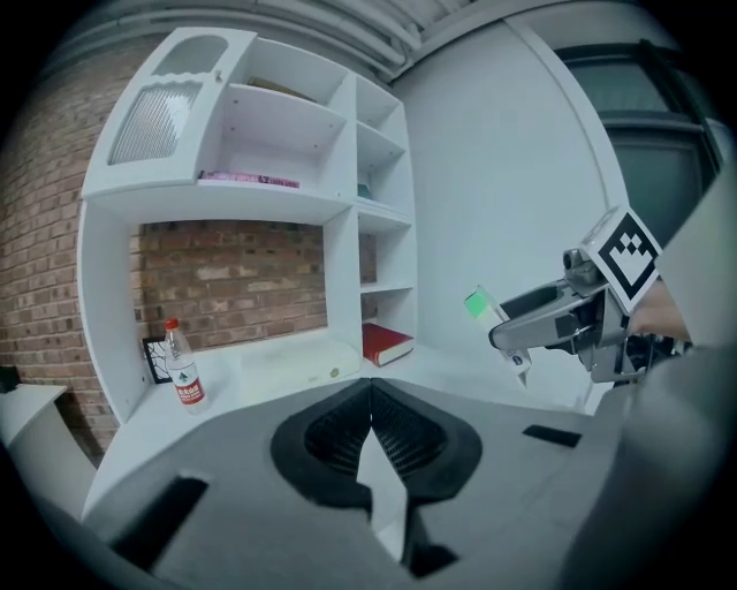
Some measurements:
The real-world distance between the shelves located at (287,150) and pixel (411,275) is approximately 71.9 cm.
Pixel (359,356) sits 52.2 cm from the camera.
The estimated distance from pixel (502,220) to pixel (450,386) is 74.7 cm.
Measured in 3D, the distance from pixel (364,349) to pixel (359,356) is 4.8 cm.
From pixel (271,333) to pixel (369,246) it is 62.1 cm.
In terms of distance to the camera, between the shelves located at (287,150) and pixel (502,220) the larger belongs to pixel (502,220).
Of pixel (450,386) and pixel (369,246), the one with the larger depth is pixel (369,246).
